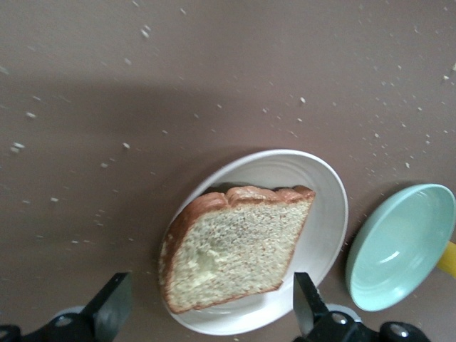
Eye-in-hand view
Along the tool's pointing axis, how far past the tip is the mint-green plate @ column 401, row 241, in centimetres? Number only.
24.0

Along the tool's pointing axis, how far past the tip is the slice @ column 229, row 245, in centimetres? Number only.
5.7

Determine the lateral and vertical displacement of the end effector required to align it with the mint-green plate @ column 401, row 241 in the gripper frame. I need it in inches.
10.4 to the right, then 2.4 down

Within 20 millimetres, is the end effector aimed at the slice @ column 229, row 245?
Yes.

